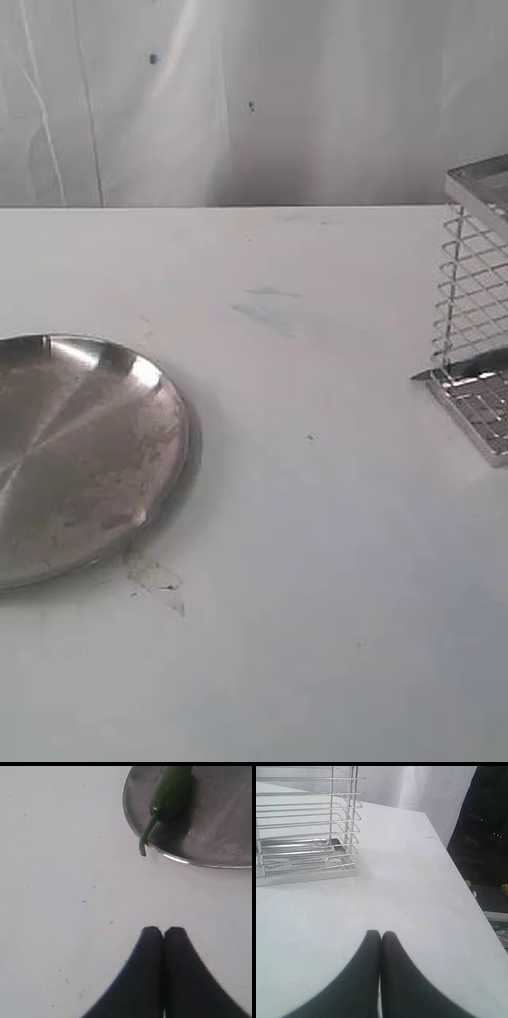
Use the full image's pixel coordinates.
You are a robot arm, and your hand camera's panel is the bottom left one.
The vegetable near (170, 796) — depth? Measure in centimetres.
32.1 cm
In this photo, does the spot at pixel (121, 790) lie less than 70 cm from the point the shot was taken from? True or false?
true
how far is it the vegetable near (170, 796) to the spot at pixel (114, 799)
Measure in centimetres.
8.2 cm
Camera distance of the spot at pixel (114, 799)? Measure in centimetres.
38.6 cm
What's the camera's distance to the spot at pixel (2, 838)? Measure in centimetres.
41.1 cm
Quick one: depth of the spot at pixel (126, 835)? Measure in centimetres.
34.0 cm
